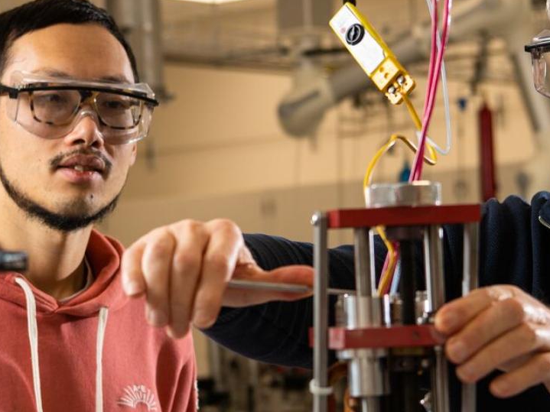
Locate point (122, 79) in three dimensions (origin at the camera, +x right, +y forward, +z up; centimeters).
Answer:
(-21, 194, 18)

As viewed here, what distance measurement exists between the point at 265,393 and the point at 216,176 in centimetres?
418

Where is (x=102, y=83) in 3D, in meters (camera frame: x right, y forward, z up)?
(-0.23, 1.85, 0.16)

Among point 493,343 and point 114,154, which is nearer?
point 493,343

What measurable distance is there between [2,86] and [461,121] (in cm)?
619

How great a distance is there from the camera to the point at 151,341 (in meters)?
2.03

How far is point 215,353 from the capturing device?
5.88 metres

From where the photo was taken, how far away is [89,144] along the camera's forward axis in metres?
1.86

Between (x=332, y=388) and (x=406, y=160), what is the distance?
5466 millimetres

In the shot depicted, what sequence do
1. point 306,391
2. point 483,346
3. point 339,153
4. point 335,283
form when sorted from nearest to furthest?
point 483,346
point 335,283
point 306,391
point 339,153

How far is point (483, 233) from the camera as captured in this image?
5.44ft

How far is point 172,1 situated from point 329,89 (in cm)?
321

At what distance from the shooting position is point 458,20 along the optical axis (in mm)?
5348

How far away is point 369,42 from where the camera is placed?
1.10m

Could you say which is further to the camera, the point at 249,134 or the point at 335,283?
the point at 249,134

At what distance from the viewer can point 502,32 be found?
211 inches

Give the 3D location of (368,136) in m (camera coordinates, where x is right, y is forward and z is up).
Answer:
(0.57, 8.37, 0.42)

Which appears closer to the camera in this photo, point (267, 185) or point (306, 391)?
point (306, 391)

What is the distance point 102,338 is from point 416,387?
1.08 meters

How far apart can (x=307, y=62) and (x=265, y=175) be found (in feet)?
12.7

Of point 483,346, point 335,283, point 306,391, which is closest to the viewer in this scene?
point 483,346

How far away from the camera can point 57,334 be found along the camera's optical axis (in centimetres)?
191

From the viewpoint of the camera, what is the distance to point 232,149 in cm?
963
